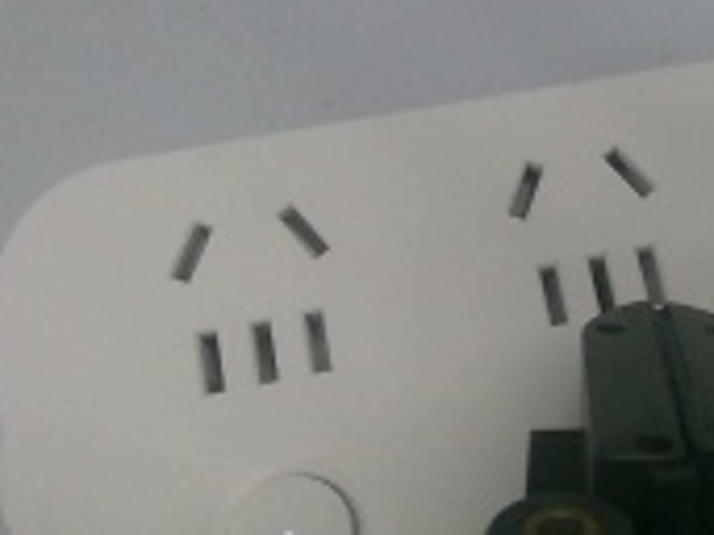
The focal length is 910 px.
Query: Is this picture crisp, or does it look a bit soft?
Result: It looks soft and slightly blurry, with little fine detail.
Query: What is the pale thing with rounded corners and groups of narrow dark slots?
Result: A power strip
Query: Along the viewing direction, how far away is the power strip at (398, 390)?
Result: The depth is 0.109m.
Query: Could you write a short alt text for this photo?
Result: Close-up of a white multi-socket power strip on a gray surface, with a dark device at the lower right.
